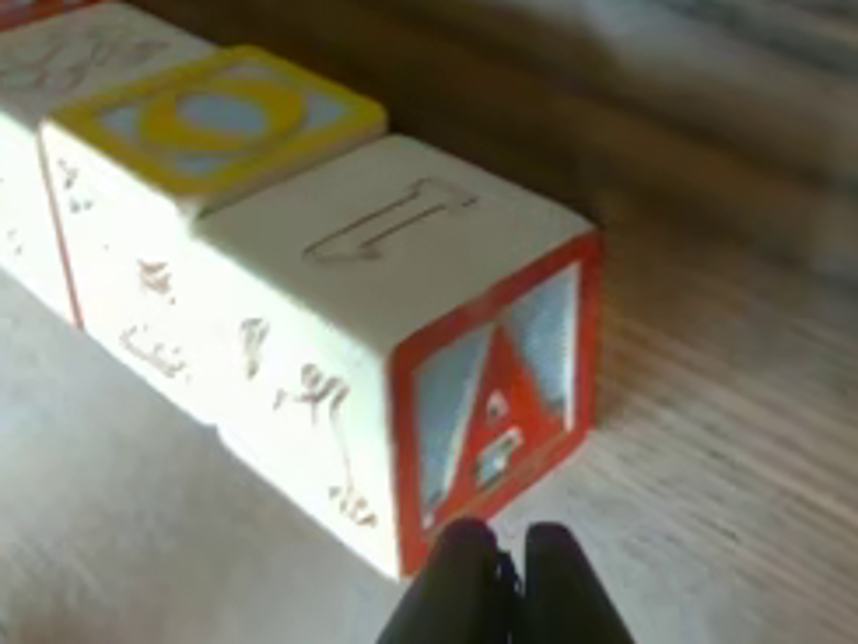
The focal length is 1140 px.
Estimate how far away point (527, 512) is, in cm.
14.5
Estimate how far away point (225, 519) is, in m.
0.216
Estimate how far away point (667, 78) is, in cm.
10.6
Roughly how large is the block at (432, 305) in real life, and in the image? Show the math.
Real size ≈ 4.5 cm
Endpoints: (231, 448), (568, 210)
Apparent size = √((568 − 231)² + (448 − 210)²) = 413 px
